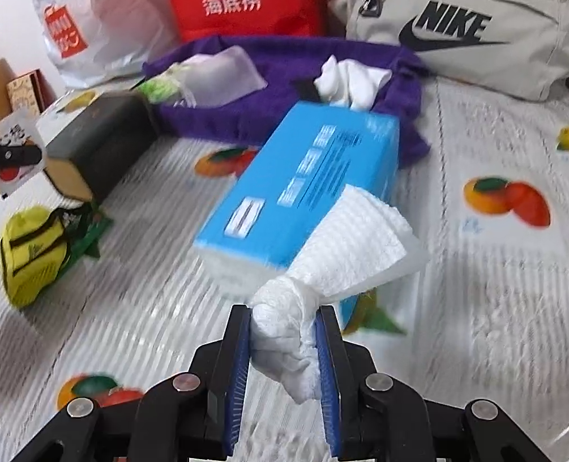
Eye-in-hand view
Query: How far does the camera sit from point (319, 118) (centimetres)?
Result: 25.2 centimetres
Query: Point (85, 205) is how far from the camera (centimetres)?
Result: 30.5 centimetres
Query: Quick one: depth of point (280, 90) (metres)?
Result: 0.399 metres
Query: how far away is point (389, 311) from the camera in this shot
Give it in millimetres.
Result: 209 millimetres
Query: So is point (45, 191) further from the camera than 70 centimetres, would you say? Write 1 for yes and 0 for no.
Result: 0
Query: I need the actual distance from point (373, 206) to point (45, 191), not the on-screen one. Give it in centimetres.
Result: 39.8 centimetres
